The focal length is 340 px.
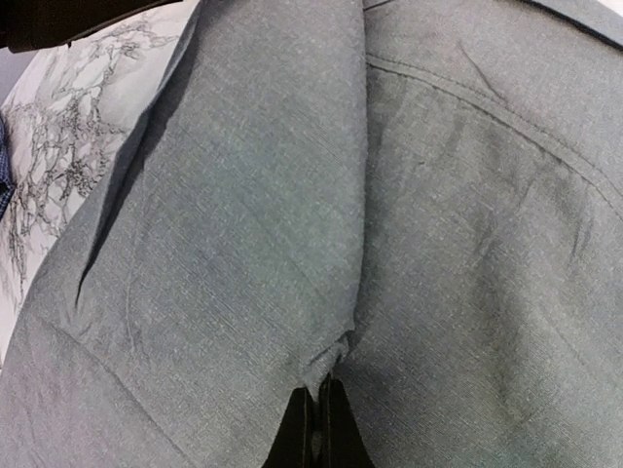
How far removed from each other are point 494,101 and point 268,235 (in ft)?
0.33

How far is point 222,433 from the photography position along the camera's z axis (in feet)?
0.35

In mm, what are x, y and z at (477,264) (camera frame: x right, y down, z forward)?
(58, 11, 102)

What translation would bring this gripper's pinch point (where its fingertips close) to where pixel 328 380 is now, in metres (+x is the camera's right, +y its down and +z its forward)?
(0.007, -0.004, 0.008)

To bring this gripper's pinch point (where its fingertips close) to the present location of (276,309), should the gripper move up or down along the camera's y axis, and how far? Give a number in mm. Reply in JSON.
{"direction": "up", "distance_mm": 25}

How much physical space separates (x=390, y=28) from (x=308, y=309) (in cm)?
12.9

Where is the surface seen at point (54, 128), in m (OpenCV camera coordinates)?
(-0.219, -0.091, 0.229)

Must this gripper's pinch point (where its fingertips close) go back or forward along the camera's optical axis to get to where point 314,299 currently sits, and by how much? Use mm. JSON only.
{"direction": "forward", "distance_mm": 19}

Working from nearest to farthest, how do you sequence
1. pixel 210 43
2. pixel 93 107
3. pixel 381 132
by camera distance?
pixel 381 132, pixel 210 43, pixel 93 107

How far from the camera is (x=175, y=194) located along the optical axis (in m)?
0.14

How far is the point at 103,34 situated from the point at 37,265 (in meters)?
0.24

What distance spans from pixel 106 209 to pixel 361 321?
139mm

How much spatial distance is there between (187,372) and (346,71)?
13.8cm

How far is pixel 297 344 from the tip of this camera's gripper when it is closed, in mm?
22

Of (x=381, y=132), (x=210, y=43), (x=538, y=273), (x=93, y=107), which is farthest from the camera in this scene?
(x=93, y=107)

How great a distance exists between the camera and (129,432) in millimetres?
117

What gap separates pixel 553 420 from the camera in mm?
78

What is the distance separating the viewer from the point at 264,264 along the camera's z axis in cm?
12.1

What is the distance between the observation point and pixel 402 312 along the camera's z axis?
106mm

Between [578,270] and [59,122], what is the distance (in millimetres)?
353

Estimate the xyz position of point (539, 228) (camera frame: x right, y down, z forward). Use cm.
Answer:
(8.0, -0.1, 9.5)

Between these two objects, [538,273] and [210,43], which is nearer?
[538,273]

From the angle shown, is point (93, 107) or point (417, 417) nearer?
point (417, 417)

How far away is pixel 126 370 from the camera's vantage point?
0.411ft

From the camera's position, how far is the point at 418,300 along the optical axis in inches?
4.17

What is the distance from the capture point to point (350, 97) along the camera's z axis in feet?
0.42

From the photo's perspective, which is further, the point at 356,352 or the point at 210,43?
the point at 210,43
